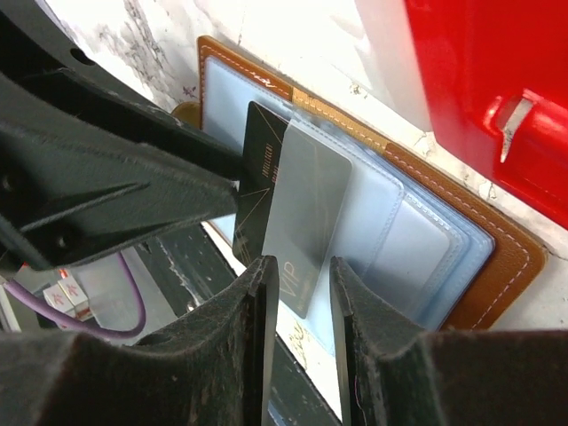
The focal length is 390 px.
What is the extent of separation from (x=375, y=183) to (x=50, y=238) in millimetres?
126

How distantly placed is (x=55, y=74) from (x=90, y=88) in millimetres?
13

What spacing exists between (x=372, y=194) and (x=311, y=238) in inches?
1.45

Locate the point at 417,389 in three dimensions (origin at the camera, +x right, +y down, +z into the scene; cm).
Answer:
(1.3, 1.7, 3.5)

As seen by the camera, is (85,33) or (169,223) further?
(85,33)

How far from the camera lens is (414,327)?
78 millimetres

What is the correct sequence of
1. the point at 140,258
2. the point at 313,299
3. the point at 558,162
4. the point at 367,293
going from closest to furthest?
the point at 558,162 → the point at 367,293 → the point at 313,299 → the point at 140,258

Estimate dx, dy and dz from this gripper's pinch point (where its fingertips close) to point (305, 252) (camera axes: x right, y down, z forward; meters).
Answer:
(0.001, -0.003, 0.013)

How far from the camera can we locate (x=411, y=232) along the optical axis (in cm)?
12.1

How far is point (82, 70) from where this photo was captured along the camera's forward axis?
15.9 centimetres

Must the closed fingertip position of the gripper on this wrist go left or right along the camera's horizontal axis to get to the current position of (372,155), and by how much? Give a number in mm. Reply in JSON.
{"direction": "right", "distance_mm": 22}

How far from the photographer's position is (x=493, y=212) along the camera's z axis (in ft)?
0.335

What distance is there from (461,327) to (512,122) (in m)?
0.086

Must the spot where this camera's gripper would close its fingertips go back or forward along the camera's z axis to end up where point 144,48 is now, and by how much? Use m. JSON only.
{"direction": "forward", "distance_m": 0.089}

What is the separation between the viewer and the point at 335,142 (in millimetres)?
135

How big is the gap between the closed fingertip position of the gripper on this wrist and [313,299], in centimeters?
2.9

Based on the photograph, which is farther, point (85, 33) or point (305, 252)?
point (85, 33)

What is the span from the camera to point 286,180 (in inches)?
6.11

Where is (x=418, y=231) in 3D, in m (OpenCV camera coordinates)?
(0.043, 0.006, 0.119)

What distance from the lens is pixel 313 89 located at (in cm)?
14.4

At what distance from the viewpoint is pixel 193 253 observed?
0.921 ft

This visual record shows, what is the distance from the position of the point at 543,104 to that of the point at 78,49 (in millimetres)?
174

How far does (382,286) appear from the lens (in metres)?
0.135

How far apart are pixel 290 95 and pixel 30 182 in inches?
3.92

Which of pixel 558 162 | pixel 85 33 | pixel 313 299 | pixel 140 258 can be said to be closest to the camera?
pixel 558 162

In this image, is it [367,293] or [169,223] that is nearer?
[367,293]

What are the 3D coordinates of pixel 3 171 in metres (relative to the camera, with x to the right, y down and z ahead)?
(-0.097, -0.014, 0.141)
